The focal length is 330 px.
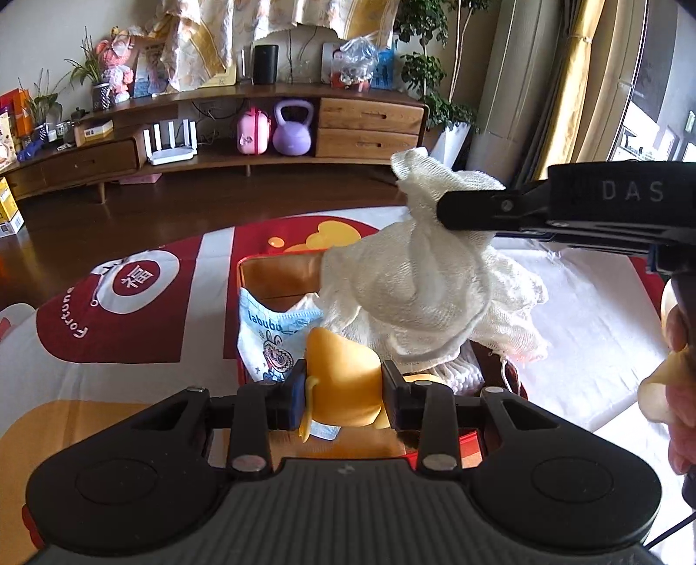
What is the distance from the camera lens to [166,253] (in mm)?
337

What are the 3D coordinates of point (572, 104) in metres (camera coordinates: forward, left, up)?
(1.084, -1.098, 0.893)

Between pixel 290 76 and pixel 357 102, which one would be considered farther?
pixel 290 76

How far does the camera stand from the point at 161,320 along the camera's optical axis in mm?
268

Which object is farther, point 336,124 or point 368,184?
point 368,184

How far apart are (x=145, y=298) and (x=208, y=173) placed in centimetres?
145.0

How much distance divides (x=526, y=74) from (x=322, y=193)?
1.21 metres

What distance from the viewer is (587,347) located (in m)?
0.30

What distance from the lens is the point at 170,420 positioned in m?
0.08

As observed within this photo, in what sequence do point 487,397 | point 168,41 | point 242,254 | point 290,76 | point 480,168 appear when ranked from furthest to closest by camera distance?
point 480,168 > point 290,76 > point 168,41 > point 242,254 > point 487,397

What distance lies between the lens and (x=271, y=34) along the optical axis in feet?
3.84

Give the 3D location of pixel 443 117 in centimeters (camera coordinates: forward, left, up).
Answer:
(134.6, -47.3, 82.1)

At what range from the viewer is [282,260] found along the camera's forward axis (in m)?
0.27

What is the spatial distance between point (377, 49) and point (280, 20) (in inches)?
18.42

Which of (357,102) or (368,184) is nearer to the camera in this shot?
(357,102)

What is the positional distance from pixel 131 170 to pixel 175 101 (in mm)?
376

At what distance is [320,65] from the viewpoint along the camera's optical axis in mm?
1361

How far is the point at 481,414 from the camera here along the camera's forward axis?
0.09 m

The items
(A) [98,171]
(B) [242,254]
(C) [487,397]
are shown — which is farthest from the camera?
(A) [98,171]

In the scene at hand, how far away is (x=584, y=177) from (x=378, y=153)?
1.50 meters

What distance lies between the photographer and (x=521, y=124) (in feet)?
4.37

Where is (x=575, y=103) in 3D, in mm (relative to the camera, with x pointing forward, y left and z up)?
(1080, -1119, 902)

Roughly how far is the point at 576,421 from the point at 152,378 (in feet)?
1.25
